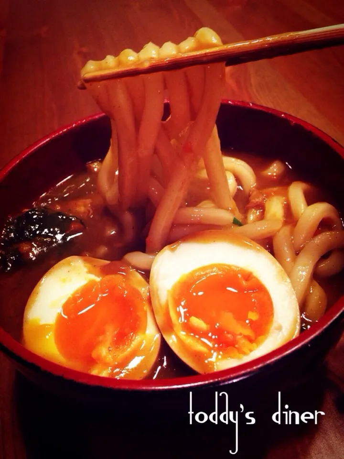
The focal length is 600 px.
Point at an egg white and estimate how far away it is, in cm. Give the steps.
Position in the image: (227, 256)
Edge pixels: (152, 266), (298, 316)
Apparent size = sqrt((298 - 152)^2 + (316 - 266)^2) = 154 px
Physical size: about 5.0 cm
Depth = focal length * physical size / apparent size = 600 * 5.0 / 154 = 19.5 cm
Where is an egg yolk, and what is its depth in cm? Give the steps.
Position in the image: (222, 309)
Edge pixels: (173, 286), (268, 330)
Apparent size = sqrt((268 - 173)^2 + (330 - 286)^2) = 105 px
Physical size: about 3.3 cm
Depth = focal length * physical size / apparent size = 600 * 3.3 / 105 = 18.9 cm
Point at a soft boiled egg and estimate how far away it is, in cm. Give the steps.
Position in the image: (221, 300)
Edge pixels: (152, 267), (295, 334)
Apparent size = sqrt((295 - 152)^2 + (334 - 267)^2) = 158 px
Physical size: about 5.0 cm
Depth = focal length * physical size / apparent size = 600 * 5.0 / 158 = 19.0 cm
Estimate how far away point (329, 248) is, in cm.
21.0
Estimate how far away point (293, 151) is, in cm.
24.3
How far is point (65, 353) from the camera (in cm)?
18.7
